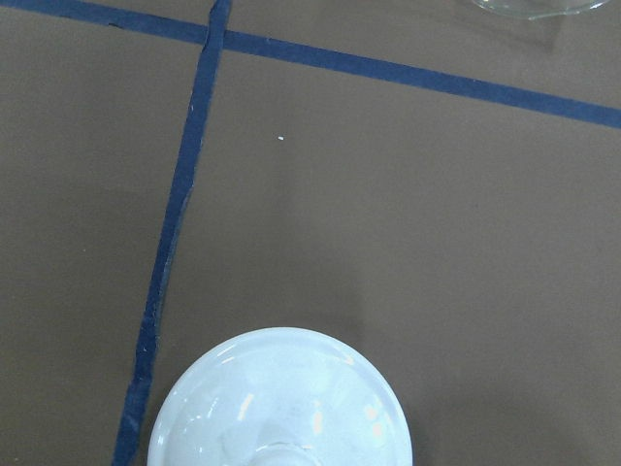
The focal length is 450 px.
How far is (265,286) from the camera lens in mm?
206

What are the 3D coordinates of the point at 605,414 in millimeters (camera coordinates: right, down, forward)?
(137, 83, 207)

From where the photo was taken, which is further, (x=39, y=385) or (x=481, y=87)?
(x=481, y=87)

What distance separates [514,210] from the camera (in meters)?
0.216

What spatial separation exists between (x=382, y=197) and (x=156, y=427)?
14.2 cm

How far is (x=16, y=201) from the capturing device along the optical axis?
20.4cm

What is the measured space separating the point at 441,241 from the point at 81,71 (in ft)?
0.615

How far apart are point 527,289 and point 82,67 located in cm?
23.4

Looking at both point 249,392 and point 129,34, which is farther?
point 129,34

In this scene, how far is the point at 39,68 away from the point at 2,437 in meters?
0.166

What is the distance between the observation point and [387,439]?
19.4 centimetres

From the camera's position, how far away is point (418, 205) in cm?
21.4

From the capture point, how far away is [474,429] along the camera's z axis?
0.668 feet

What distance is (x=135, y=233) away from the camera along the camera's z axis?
0.205 meters

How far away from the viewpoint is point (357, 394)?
0.195 meters

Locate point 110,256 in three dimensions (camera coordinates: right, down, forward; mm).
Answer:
(-90, 9, 203)

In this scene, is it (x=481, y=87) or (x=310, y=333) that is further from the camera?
(x=481, y=87)

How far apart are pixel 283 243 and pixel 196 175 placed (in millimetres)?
51

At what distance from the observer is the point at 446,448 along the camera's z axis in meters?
0.202

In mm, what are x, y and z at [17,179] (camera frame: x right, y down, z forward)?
(-133, -26, 205)

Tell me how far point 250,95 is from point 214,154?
0.033 m
